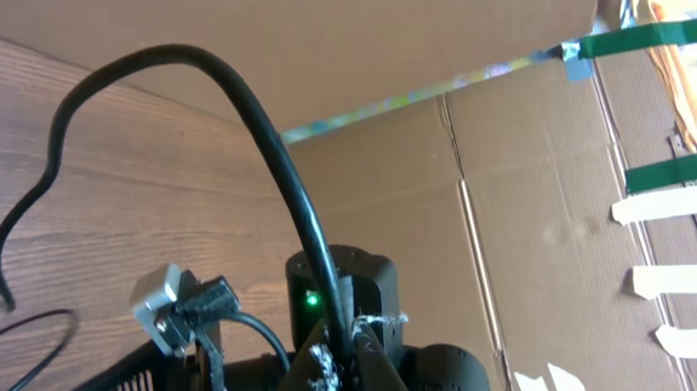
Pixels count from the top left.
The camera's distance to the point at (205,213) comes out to 76.3 cm.
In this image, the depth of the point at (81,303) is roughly 51.8 cm.
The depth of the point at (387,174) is 98.8 cm.
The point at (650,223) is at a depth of 75.0 cm.
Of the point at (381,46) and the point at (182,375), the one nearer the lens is the point at (182,375).
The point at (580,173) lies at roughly 81.0 cm from the camera.
